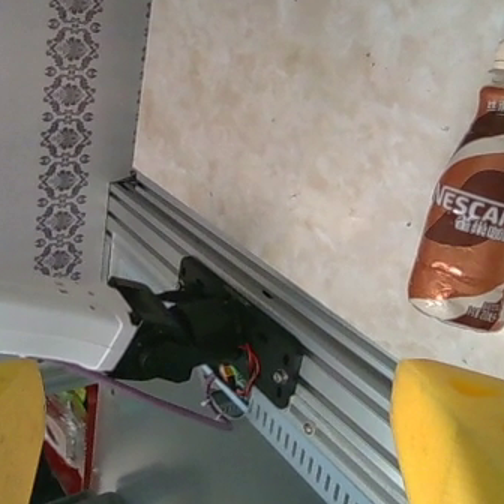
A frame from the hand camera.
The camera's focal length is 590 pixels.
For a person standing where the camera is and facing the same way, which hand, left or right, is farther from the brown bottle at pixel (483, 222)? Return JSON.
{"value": "left"}
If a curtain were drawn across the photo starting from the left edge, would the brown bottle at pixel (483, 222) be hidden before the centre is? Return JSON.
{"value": "no"}
